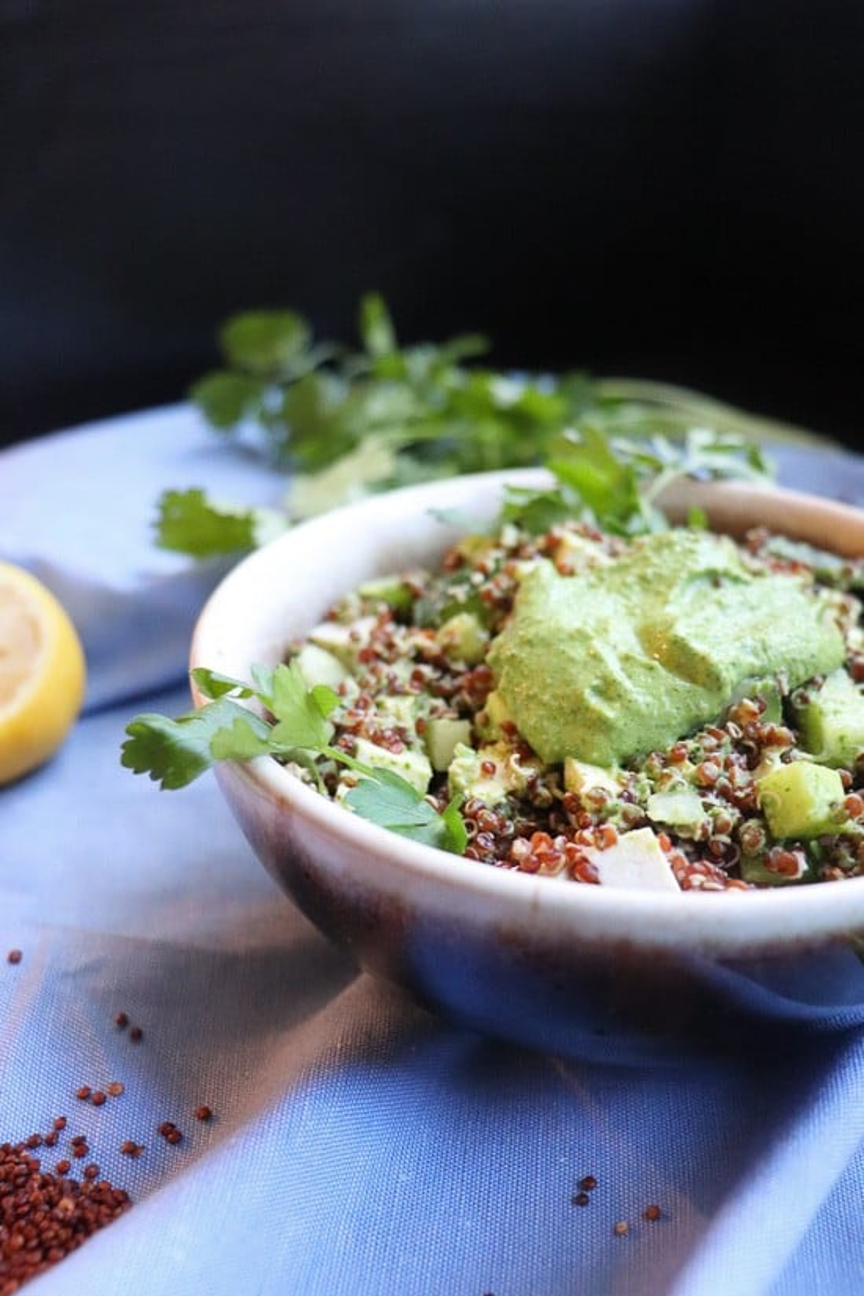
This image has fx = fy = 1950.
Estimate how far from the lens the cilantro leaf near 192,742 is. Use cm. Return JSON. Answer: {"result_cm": 37.7}
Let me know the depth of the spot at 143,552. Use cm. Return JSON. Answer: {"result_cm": 54.8}
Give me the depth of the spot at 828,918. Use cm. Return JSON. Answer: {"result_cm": 34.1}
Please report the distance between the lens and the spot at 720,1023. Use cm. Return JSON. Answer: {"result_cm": 35.7}
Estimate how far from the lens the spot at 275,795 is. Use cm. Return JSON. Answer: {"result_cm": 36.7}
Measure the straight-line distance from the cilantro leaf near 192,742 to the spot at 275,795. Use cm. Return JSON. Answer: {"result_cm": 2.2}
